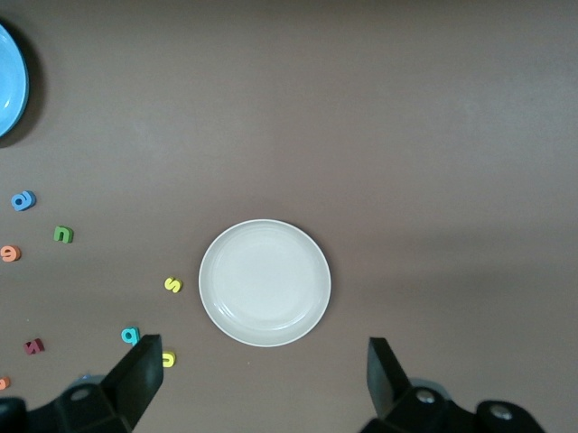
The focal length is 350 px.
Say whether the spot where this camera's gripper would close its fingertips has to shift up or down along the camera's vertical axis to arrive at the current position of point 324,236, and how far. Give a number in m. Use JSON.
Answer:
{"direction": "up", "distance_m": 0.031}

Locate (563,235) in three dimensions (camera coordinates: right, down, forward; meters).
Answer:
(0.407, 0.027, 0.518)

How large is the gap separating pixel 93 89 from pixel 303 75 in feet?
1.046

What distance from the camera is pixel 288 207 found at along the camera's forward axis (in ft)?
1.743

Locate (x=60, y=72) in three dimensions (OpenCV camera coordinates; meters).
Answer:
(-0.349, -0.221, 0.524)

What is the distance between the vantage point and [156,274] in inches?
21.78

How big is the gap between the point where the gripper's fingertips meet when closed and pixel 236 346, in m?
0.432

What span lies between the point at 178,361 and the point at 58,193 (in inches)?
12.97

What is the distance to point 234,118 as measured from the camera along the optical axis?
52.0cm

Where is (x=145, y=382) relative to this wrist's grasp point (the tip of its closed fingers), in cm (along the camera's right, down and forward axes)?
(-4.5, 0.3, -3.1)

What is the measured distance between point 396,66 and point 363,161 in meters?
0.143

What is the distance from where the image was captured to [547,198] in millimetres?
513

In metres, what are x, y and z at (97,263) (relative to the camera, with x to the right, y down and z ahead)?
(-0.310, 0.074, 0.556)

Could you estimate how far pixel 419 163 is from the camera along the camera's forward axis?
0.516 m

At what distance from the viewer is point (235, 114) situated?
1.703 ft

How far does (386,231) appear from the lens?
0.529m

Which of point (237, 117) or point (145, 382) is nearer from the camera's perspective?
point (145, 382)

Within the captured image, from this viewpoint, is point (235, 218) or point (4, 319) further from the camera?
point (4, 319)

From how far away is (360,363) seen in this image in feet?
1.820

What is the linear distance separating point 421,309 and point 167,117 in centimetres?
48.7

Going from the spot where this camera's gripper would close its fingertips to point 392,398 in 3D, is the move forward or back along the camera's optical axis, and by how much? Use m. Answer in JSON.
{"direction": "back", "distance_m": 0.050}

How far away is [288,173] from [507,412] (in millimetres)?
452

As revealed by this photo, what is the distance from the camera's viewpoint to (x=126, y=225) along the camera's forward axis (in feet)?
1.793

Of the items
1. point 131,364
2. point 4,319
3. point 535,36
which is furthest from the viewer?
point 4,319

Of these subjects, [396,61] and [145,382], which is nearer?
[145,382]

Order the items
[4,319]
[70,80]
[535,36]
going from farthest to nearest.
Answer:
[4,319] → [70,80] → [535,36]

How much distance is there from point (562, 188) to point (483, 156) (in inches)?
4.95
